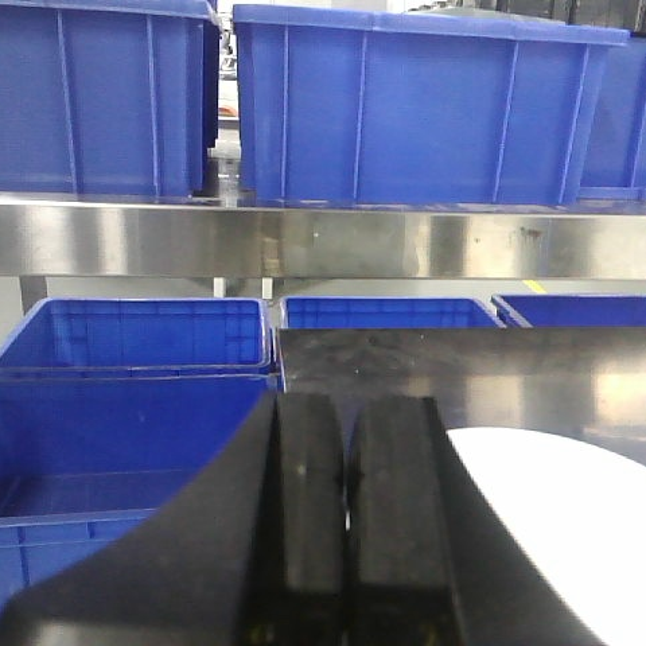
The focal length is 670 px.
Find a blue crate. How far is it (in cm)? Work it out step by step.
Position in the image: (413, 108)
Endpoints: (241, 101), (593, 114)
Size in the image = sqrt((593 - 241)^2 + (114 - 101)^2) = 352 px
Actual size: about 32.8 cm
Depth = focal length * actual size / size in the image = 670 * 32.8 / 352 = 62.4 cm
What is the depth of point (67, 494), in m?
1.017
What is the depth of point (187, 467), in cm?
108.6
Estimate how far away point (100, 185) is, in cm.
56.5
